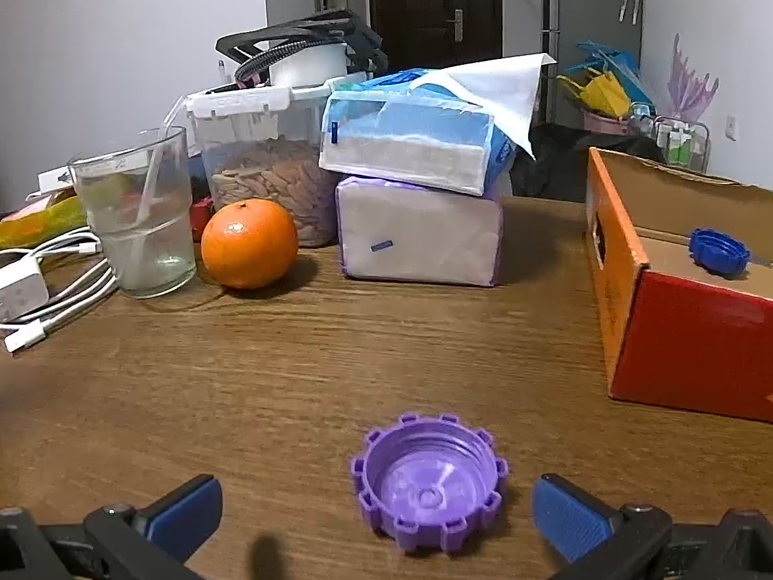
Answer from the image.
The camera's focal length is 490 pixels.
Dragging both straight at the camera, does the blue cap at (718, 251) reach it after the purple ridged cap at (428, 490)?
yes
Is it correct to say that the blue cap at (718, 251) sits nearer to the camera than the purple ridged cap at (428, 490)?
no
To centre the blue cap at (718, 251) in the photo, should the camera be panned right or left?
right
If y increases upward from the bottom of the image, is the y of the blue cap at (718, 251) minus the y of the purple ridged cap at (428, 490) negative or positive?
positive
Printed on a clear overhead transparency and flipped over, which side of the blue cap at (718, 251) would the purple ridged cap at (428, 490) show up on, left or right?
right
